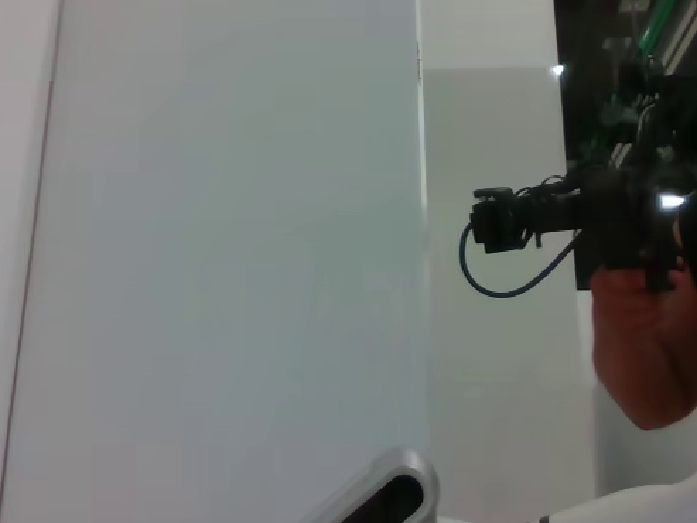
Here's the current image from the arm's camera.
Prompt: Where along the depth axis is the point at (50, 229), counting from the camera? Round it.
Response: The distance between the camera and the point at (50, 229) comes out to 87 centimeters.

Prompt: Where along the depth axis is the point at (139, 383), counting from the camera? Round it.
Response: The distance between the camera and the point at (139, 383) comes out to 81 centimeters.

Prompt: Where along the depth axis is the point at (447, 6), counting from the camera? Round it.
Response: The distance between the camera and the point at (447, 6) comes out to 225 centimeters.

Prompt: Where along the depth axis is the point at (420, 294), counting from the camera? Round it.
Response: The distance between the camera and the point at (420, 294) comes out to 83 centimeters.

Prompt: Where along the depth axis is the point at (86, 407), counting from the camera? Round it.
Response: The distance between the camera and the point at (86, 407) comes out to 81 centimeters.

